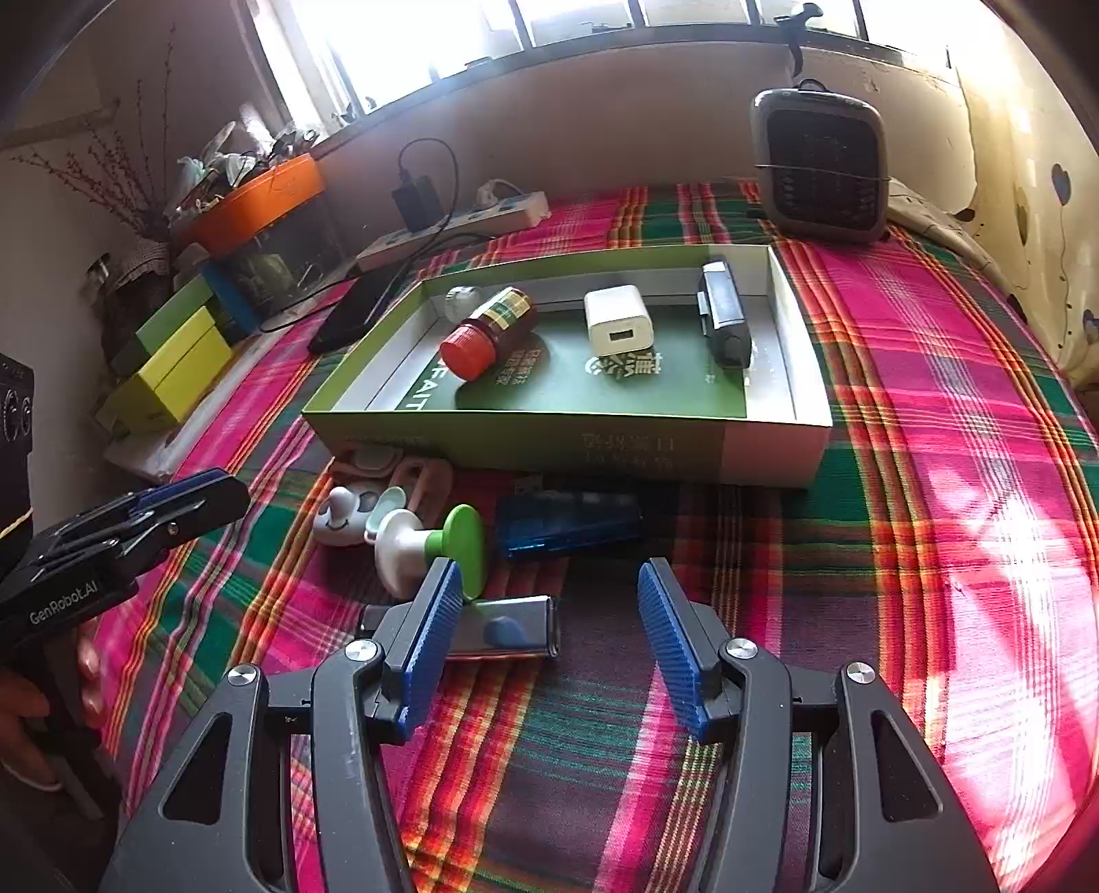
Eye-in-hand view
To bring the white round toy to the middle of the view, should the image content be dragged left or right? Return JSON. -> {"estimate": "right"}
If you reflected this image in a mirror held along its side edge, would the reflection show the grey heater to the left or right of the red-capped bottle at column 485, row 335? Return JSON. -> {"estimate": "left"}
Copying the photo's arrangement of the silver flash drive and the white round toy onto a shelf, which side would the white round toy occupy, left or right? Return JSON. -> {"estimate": "left"}
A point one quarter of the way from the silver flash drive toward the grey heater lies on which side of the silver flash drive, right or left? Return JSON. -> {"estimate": "right"}
